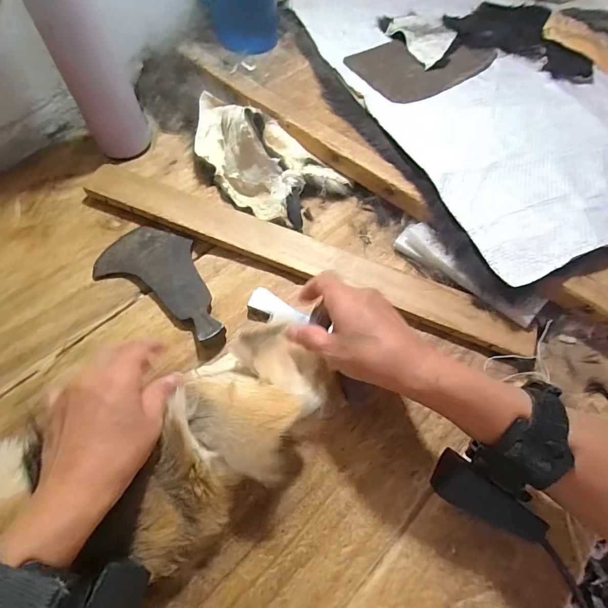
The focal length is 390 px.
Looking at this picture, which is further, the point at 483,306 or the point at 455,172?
the point at 455,172

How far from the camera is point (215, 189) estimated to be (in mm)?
463

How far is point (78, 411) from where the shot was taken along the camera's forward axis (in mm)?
238

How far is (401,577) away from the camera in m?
0.28

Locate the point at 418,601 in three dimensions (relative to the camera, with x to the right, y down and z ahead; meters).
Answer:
(0.080, 0.207, 0.270)

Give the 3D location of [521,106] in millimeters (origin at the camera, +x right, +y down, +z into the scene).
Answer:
(264, -239, 469)

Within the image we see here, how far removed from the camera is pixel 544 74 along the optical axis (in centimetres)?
51.1

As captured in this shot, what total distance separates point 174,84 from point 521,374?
0.54 metres

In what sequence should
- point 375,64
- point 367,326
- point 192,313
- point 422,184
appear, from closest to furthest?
point 367,326, point 192,313, point 422,184, point 375,64

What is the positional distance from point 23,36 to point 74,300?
0.30m

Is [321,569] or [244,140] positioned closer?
[321,569]

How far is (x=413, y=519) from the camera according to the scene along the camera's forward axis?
0.977 feet

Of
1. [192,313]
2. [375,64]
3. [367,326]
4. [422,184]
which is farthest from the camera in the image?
[375,64]

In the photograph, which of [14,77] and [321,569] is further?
[14,77]

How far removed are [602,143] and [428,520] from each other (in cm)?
44.7

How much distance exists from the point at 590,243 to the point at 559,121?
0.19 metres

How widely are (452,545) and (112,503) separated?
0.24 meters

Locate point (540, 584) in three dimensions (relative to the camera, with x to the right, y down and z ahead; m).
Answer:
(0.167, 0.198, 0.273)

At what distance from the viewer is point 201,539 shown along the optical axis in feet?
0.88

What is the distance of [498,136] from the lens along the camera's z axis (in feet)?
1.46

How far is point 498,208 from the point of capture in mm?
386

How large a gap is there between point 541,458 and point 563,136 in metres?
0.39

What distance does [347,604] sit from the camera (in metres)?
0.27
